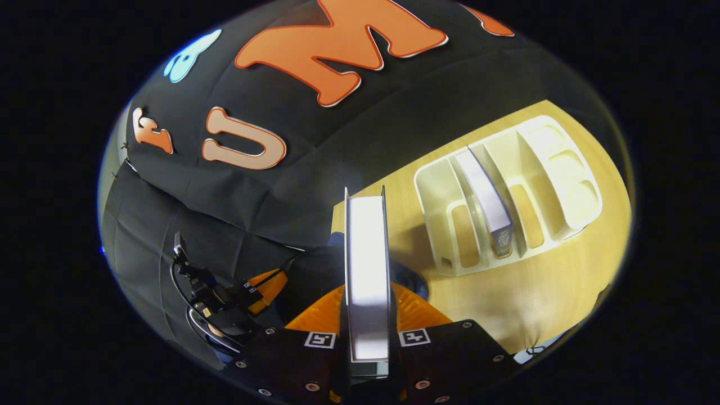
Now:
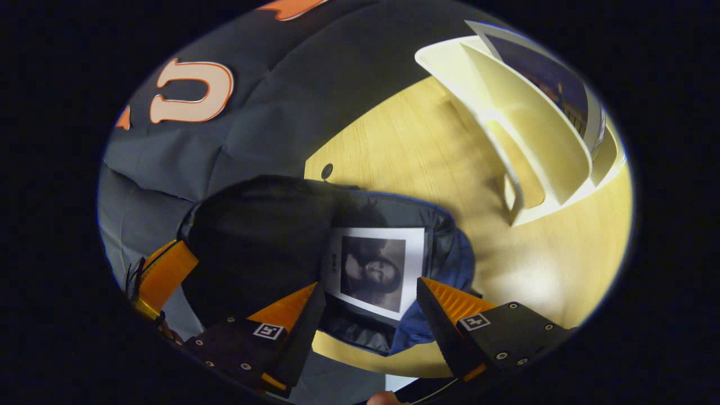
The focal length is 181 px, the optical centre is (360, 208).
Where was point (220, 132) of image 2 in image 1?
[269, 178]
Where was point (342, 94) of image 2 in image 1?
[367, 166]
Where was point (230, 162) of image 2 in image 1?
[276, 201]
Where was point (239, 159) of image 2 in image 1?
[283, 200]
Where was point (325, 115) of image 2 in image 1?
[353, 178]
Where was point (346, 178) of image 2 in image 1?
hidden
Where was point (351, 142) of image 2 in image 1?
hidden
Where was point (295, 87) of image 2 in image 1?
[333, 160]
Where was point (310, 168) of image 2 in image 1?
[338, 211]
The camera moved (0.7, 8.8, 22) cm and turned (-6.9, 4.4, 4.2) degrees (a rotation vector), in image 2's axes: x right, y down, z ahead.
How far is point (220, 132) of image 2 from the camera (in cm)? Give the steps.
Same point in image 1: (269, 178)
Lens distortion: too large to triangulate
Depth by eye ≈ 36.9 cm
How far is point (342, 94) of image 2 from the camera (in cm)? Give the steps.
Same point in image 1: (367, 166)
Lens distortion: too large to triangulate
Depth by eye ≈ 37.4 cm
